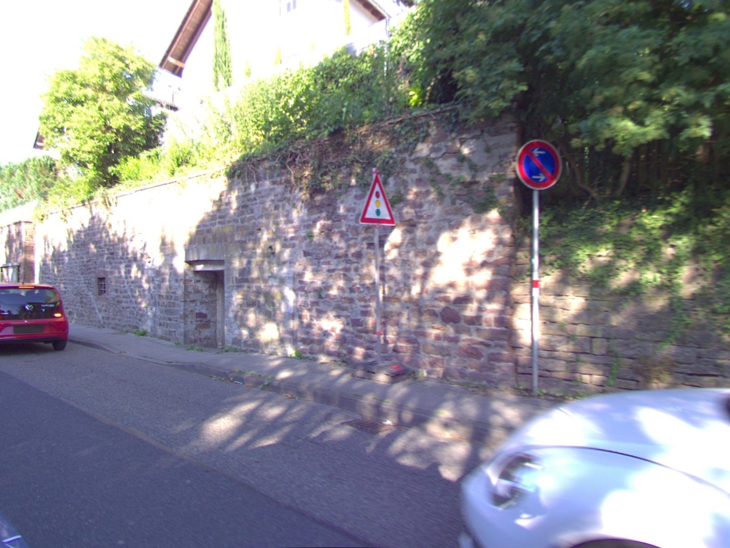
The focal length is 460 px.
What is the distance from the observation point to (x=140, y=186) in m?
12.6

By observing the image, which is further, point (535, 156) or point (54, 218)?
point (54, 218)

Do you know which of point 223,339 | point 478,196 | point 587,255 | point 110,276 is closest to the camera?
point 587,255

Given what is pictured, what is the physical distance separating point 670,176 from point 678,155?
0.25 m

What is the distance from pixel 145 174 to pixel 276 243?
245 inches

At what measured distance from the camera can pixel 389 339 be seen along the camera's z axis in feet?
23.3

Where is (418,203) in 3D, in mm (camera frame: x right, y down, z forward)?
(769, -995, 6722)

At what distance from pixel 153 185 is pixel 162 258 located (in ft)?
5.88

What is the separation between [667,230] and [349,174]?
14.4 ft

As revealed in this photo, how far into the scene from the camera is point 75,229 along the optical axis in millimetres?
14285

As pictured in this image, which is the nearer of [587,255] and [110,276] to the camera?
[587,255]

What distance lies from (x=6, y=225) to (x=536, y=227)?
76.2 ft

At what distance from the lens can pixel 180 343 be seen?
1055cm

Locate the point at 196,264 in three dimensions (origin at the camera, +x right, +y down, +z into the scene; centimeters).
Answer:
(-397, -22, 1050)

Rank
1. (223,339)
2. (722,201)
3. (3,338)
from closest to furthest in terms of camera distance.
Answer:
(722,201), (3,338), (223,339)

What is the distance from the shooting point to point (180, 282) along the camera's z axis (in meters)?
10.6

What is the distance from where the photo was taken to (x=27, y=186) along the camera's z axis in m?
21.1

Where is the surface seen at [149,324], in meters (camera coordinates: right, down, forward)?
(-5.54, 1.27, 11.38)

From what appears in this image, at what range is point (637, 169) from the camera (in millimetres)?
5932

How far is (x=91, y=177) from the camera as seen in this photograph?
1297cm

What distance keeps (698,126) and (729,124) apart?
419 mm

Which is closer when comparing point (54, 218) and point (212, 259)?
point (212, 259)

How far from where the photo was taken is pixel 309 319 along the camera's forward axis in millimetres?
8136
